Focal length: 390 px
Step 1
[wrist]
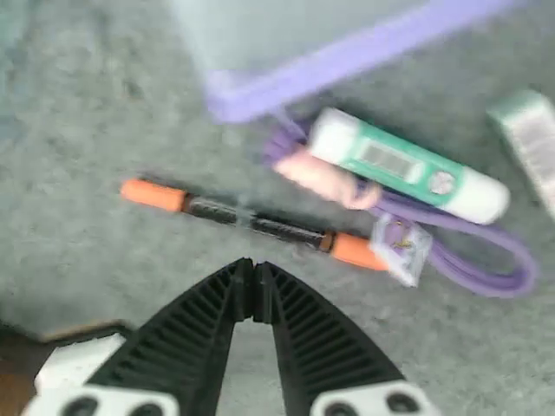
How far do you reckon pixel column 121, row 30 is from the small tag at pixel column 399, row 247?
Approx. 14.8cm.

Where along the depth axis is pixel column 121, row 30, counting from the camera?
Approx. 15.2cm.

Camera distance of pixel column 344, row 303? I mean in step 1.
Approx. 21.3cm.

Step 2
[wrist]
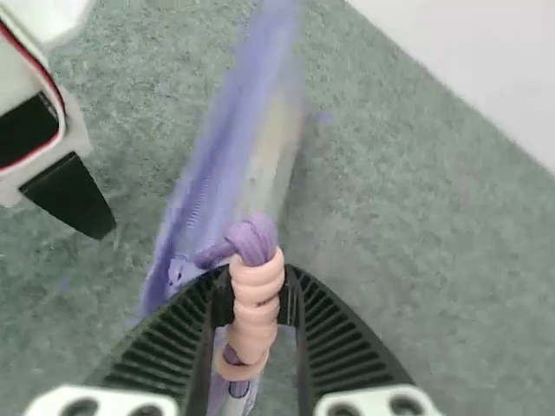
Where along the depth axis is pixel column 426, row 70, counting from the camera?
Approx. 46.5cm.

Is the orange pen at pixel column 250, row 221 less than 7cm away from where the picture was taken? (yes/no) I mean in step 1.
No.

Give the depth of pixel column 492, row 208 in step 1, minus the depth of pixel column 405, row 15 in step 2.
-27.5cm.

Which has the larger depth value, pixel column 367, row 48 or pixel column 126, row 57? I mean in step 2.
Pixel column 367, row 48.

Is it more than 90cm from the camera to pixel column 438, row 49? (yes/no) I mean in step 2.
No.

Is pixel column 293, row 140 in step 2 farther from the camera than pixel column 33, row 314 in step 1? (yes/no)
Yes.

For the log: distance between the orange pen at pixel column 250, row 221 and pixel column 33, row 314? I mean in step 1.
Approx. 15.0cm.

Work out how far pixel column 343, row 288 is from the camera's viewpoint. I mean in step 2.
Approx. 30.9cm.

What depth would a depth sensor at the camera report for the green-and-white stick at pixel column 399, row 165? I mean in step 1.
Approx. 15.3cm.

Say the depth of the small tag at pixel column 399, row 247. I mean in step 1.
Approx. 18.1cm.

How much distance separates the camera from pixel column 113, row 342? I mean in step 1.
Approx. 22.8cm.

